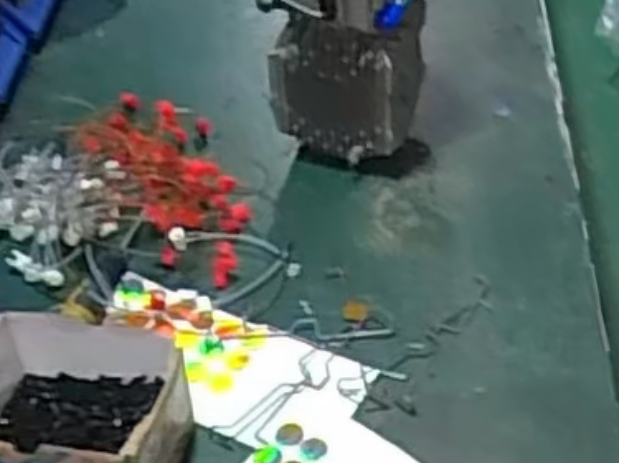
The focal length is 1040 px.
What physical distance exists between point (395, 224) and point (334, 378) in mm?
195

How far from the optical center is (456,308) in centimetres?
90.0

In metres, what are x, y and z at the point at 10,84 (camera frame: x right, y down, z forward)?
(-0.316, -0.157, 1.176)

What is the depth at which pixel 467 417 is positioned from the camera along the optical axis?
823 mm

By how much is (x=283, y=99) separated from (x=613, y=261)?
1043mm

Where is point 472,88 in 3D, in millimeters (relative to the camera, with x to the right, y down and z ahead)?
(181, -159, 1149)

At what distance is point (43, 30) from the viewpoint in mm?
1237

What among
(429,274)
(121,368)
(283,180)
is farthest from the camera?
(283,180)

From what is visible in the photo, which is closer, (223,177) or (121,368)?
(121,368)

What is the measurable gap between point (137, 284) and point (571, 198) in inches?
16.84

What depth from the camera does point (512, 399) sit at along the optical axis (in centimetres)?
83.3

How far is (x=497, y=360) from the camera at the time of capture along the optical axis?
0.86 m

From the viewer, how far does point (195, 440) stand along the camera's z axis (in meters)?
0.82

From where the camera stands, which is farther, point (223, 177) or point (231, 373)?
point (223, 177)

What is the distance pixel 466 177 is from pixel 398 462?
35.1cm

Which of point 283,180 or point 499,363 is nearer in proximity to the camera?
point 499,363

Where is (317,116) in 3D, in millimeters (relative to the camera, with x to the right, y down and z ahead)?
(9, -111, 1015)

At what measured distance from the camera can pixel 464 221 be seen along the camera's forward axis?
989mm

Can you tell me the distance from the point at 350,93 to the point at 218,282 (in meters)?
0.22

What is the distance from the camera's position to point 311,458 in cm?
79.7

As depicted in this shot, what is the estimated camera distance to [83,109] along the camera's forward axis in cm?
118.8

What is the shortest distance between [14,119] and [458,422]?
0.59m

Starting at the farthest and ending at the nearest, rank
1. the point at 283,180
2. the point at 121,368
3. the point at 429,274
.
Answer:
the point at 283,180 → the point at 429,274 → the point at 121,368
